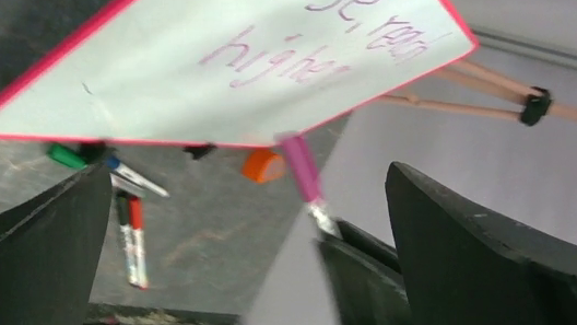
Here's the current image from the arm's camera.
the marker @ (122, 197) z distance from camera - 49.5 cm
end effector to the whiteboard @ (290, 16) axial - 16.9 cm
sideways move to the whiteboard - right 2.6 cm
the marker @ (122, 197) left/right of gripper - left
